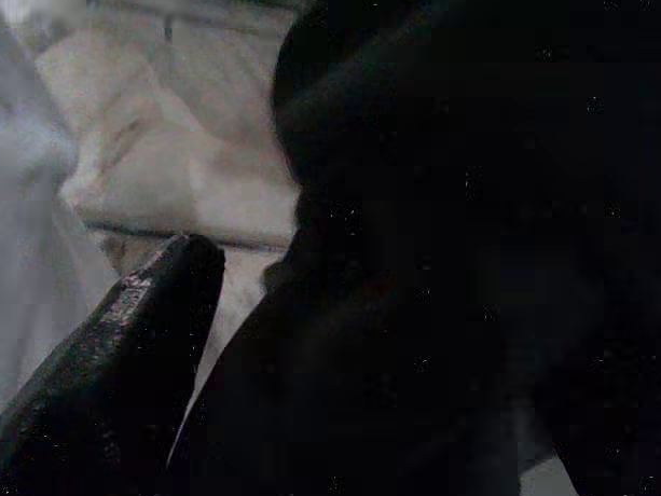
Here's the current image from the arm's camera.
**Question:** The spot at (265, 415) to the spot at (189, 448), how far? Give it in cm.
**Answer:** roughly 1.5 centimeters

**Question:** What is the depth value of the spot at (145, 283)? Give it in cm.
**Answer:** roughly 7.2 centimeters

**Question:** Guess how far the spot at (288, 411) is from the lens. Give it in cm.
**Answer:** roughly 6.6 centimeters

**Question:** How far is the spot at (68, 339) from me, looking through this camera? Give it in cm.
**Answer:** roughly 6.2 centimeters

**Question:** the depth at the spot at (189, 448)? Give it in cm.
**Answer:** roughly 7.1 centimeters

**Question:** From this vantage point, how far off is the spot at (434, 423)? Give it in cm.
**Answer:** roughly 6.3 centimeters

**Question:** Need depth of the spot at (554, 354) from the camera. Give it in cm.
**Answer:** roughly 7.1 centimeters

**Question:** From the camera, how far is the spot at (265, 415)? Give it in cm.
**Answer:** roughly 6.7 centimeters

